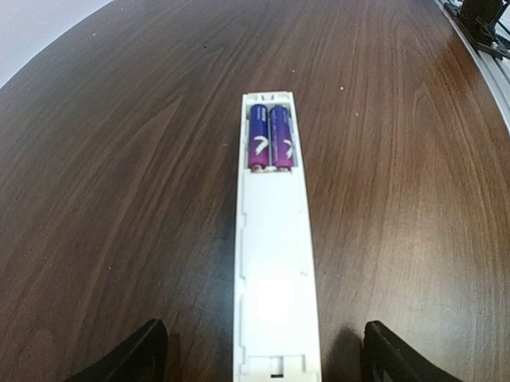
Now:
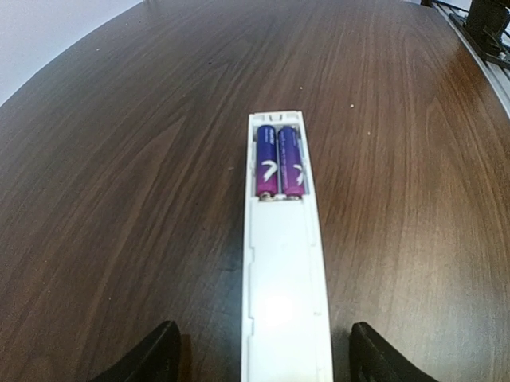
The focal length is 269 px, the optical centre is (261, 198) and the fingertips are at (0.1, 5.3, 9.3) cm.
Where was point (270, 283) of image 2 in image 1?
[261, 246]
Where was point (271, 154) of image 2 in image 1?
[263, 131]
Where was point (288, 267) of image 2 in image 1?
[277, 231]
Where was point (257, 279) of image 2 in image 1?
[249, 242]
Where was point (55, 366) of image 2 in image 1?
[57, 336]
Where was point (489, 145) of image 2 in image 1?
[475, 129]
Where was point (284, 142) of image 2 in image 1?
[275, 119]
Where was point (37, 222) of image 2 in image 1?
[38, 200]
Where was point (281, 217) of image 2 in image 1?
[272, 187]
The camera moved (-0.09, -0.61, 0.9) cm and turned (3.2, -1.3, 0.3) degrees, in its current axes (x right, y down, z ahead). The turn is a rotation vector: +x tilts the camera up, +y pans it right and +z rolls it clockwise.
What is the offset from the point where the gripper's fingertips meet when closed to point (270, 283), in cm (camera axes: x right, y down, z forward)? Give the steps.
Match in image 1: (261, 246)
Lens distortion: too large to triangulate
Depth by eye ≈ 8.9 cm
Right of the camera = (x − centre x) × depth ÷ focal length = (270 − 261) × 8.9 ÷ 269 = 0.3 cm
Down from the camera = (y − centre y) × depth ÷ focal length = (283 − 198) × 8.9 ÷ 269 = 2.8 cm
Offset = (right, down, depth) − fingertips = (0.3, 2.8, 8.9) − (0.1, 5.3, 9.3) = (0.2, -2.5, -0.4) cm
Between the fingers? no
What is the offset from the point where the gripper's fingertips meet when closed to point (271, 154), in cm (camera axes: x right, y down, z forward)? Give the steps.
Match in image 1: (263, 131)
Lens distortion: small
With the camera's turn undone = (263, 131) rotated by (-3.2, 1.3, -0.3) degrees = (269, 147)
Disparity in y = 147 − 154 = -7 px, too small to triangulate
Depth by eye ≈ 12.4 cm
Right of the camera = (x − centre x) × depth ÷ focal length = (271 − 261) × 12.4 ÷ 269 = 0.5 cm
Down from the camera = (y − centre y) × depth ÷ focal length = (154 − 198) × 12.4 ÷ 269 = -2.0 cm
Offset = (right, down, depth) − fingertips = (0.5, -2.0, 12.4) − (0.1, 5.3, 9.3) = (0.4, -7.3, 3.1) cm
Between the fingers? no
